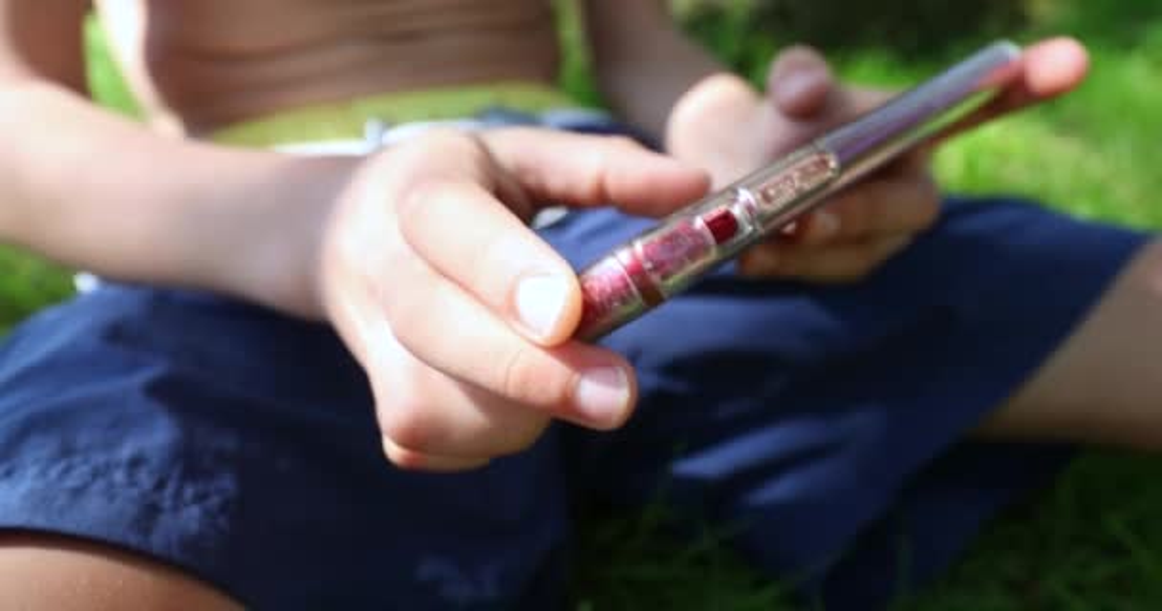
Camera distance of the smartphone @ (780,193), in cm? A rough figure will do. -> Maybe 46 cm.
